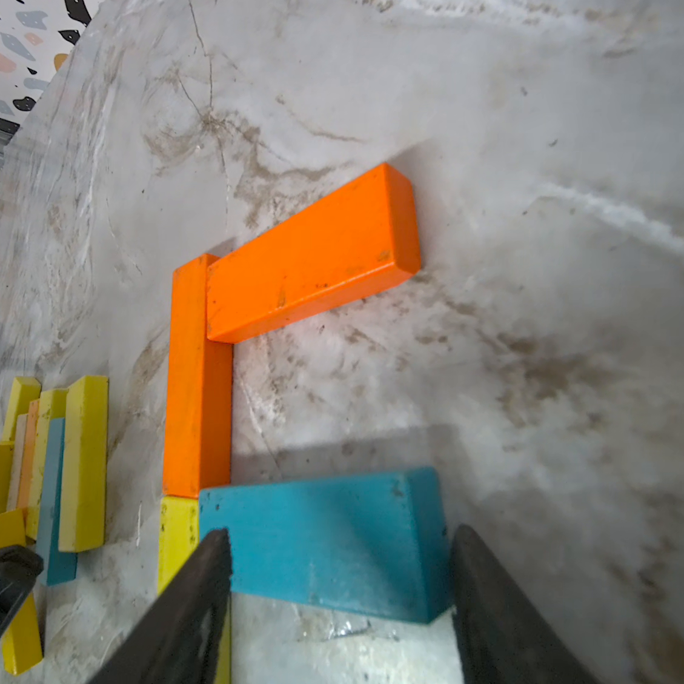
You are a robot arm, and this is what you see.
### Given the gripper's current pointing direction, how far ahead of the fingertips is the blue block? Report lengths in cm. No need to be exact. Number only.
1

